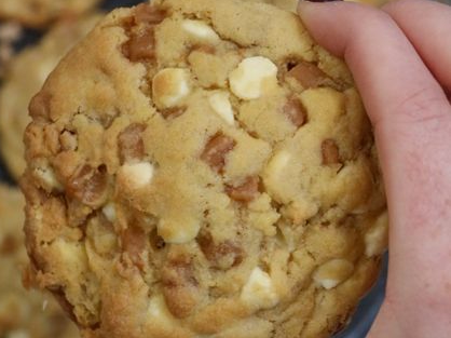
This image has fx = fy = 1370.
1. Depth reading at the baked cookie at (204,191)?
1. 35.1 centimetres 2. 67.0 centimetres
1
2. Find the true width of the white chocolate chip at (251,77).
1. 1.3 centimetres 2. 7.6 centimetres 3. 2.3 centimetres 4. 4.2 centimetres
1
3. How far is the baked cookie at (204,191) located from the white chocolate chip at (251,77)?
3.2 centimetres
